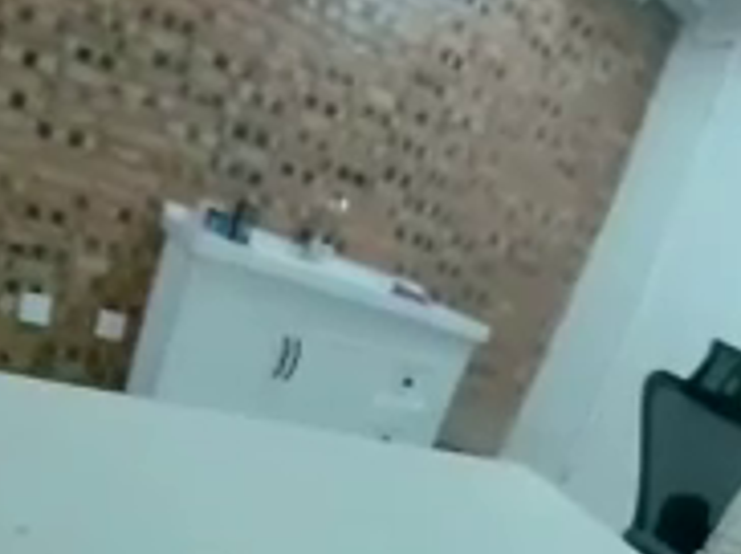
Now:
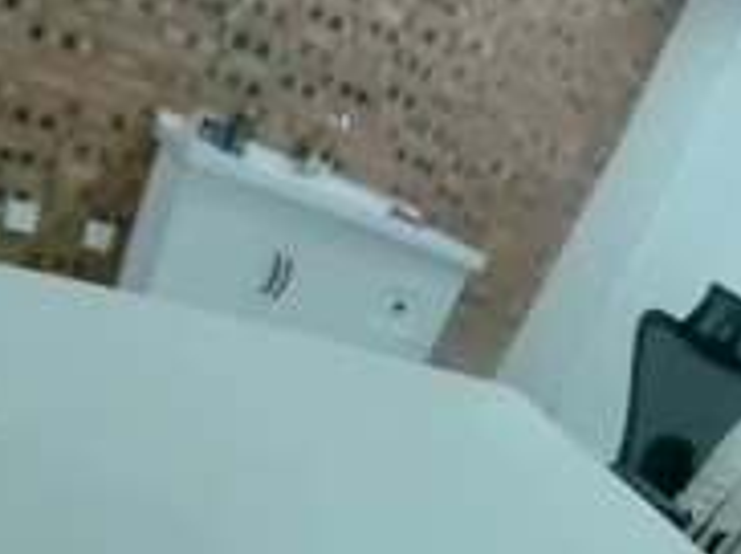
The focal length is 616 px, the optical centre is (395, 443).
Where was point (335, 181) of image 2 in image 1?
[339, 262]
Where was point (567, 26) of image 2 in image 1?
[553, 97]
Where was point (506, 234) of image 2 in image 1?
[508, 303]
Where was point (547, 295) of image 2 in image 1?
[551, 361]
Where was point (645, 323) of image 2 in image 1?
[651, 384]
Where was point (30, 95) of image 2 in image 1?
[39, 191]
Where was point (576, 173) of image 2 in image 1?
[571, 238]
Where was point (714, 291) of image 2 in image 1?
[717, 346]
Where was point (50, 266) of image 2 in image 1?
[64, 360]
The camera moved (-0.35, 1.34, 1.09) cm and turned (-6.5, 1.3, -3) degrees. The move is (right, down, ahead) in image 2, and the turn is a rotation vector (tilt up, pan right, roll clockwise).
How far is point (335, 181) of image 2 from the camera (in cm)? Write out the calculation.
Same point in image 1: (339, 262)
Lens distortion: too large to triangulate
Depth by eye: about 200.5 cm
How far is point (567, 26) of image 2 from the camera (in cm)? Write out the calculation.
Same point in image 1: (553, 97)
Lens distortion: too large to triangulate
Depth by eye: about 207.0 cm
